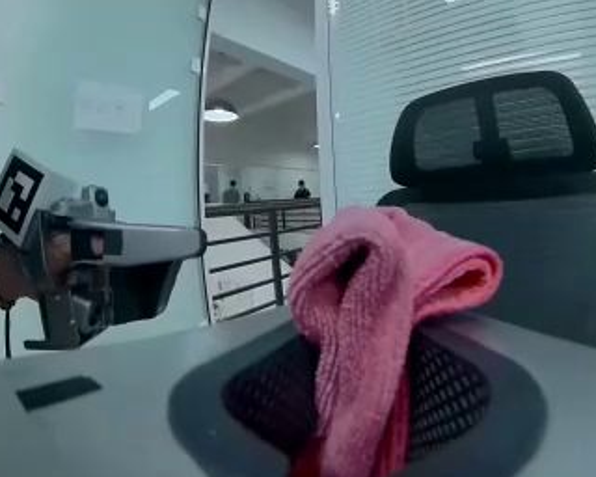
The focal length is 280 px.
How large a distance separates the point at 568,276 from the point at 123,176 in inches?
60.74

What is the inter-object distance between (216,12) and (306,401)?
6.395 feet

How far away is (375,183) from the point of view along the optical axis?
702 mm

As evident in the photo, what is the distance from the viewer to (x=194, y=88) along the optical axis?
1385 mm

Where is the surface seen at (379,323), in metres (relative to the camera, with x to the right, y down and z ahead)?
(0.022, 0.025, 0.080)

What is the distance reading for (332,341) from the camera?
0.086 metres

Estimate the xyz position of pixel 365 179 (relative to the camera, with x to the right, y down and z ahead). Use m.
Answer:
(0.178, -0.152, 0.719)

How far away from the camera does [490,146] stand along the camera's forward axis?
0.371m

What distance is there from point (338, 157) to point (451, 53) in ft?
1.374

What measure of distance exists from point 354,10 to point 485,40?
16.81 inches

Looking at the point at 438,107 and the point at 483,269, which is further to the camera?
the point at 438,107

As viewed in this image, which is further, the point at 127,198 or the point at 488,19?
the point at 127,198

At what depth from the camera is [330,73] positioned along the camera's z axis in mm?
749

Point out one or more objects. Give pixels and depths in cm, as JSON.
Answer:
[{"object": "cloth", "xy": [377, 312], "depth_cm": 8.0}]

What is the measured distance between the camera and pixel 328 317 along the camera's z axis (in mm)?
87

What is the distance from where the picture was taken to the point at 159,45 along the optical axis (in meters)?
1.201

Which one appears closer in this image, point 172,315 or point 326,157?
point 326,157

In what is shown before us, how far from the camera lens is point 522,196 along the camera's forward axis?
398mm
